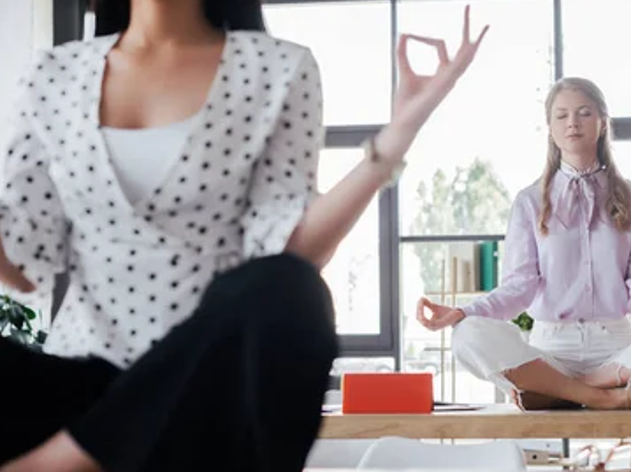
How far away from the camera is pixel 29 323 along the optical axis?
6.46 metres

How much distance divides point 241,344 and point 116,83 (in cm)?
49

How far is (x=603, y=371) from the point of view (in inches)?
147

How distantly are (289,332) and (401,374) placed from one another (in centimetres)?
251

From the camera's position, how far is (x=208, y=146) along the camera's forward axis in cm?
154

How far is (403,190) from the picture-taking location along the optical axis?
23.0 feet

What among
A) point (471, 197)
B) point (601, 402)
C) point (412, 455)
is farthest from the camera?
point (471, 197)

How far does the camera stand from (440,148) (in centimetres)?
697

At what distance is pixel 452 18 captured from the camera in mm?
7126

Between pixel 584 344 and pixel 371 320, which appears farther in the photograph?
pixel 371 320

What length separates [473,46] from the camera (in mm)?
1579

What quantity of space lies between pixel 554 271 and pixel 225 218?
8.23 feet

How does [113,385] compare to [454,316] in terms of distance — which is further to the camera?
[454,316]

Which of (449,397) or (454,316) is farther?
(449,397)

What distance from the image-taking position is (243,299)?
1315 millimetres

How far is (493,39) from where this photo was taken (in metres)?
6.99

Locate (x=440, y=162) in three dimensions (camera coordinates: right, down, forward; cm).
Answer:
(69, -41, 695)

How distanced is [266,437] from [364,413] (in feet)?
7.98

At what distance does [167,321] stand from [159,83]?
1.05 feet

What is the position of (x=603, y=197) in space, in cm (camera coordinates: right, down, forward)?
(90, -12, 390)

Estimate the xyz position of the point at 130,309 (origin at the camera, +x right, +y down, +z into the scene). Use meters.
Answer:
(-0.22, 0.09, 1.53)

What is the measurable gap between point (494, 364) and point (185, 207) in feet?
7.55

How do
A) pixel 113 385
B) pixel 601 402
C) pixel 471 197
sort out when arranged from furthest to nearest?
1. pixel 471 197
2. pixel 601 402
3. pixel 113 385
